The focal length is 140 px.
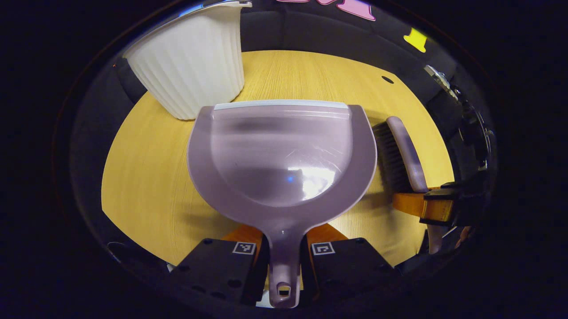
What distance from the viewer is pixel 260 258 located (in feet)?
0.224

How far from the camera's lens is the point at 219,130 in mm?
140

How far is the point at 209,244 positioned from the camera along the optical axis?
0.223 feet

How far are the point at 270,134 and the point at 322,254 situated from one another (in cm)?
12.5

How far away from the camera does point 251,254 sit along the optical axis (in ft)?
0.206

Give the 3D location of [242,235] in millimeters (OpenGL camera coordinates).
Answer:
(-31, -63, -90)

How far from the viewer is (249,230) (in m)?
0.098

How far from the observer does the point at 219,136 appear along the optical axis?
0.460 ft

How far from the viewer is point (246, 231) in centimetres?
9.7

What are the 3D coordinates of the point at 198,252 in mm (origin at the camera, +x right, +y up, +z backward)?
(-51, -61, -56)

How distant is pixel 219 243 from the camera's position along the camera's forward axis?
0.231ft

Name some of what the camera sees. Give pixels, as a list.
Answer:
- wooden desktop [147,177]
- white ribbed garbage bin [190,62]
- small broom [406,153]
- mauve dustpan [282,154]
